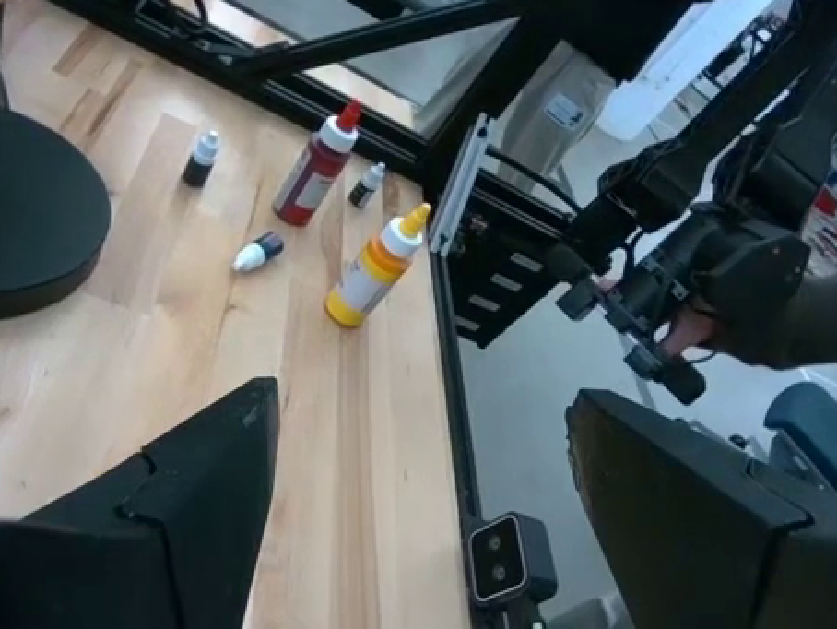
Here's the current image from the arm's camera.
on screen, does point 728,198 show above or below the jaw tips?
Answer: Point 728,198 appears above the jaw tips in the picture.
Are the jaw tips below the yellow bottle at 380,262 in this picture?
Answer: Yes.
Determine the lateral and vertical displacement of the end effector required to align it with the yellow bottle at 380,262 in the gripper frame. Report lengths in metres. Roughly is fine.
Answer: Move 0.01 metres left and 0.06 metres down.
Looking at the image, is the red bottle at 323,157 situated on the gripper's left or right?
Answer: My answer: left.
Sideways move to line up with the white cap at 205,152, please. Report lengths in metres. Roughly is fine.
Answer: About 0.14 metres left.
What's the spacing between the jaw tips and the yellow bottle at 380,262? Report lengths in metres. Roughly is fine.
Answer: 0.32 metres in a straight line.
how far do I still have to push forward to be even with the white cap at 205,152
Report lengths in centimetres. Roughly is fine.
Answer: 37 centimetres ahead.
